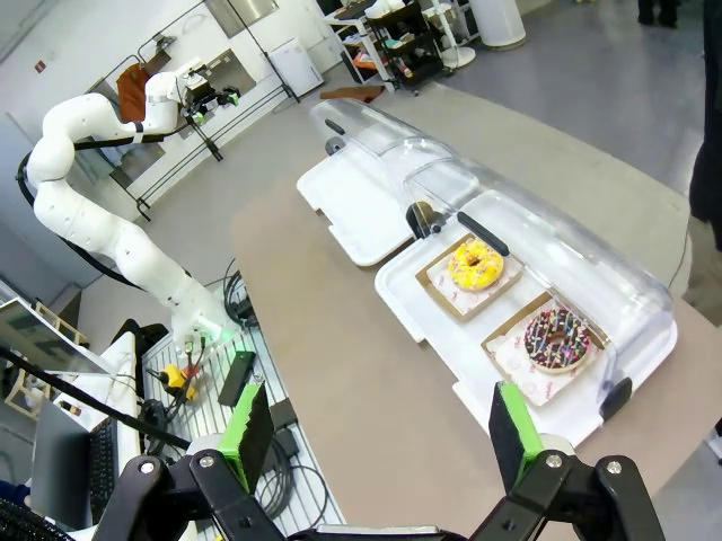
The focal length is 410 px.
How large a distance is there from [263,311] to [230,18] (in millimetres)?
3695

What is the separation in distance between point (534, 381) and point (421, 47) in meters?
3.165

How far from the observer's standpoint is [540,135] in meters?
2.113

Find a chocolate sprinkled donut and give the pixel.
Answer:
(558, 334)

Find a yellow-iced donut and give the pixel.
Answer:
(474,265)

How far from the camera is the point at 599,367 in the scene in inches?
18.90

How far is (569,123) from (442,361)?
2.089 m

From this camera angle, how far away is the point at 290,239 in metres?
0.989

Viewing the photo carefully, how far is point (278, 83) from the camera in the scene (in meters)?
3.888

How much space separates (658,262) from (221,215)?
2902 mm

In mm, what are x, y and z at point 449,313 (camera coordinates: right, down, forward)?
(132, 56, 645)

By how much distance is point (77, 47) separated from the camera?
267.5cm

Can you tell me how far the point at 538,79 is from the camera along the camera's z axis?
2468 millimetres

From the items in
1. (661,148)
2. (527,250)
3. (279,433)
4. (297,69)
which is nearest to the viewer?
(527,250)

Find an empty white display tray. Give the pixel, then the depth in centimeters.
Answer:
[351, 207], 92.7 centimeters

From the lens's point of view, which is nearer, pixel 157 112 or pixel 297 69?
pixel 157 112

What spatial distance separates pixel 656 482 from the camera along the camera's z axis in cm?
37.0

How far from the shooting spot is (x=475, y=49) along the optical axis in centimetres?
314.3

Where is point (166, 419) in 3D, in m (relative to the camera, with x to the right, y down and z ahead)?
(-0.540, 0.380, 0.970)

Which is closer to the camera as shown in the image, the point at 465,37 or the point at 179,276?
the point at 179,276
